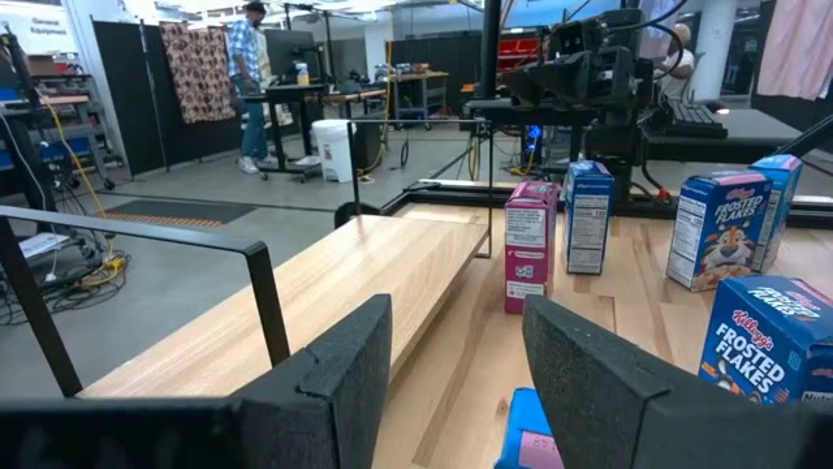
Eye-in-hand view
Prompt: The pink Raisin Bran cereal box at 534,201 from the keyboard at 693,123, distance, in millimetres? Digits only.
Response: 804

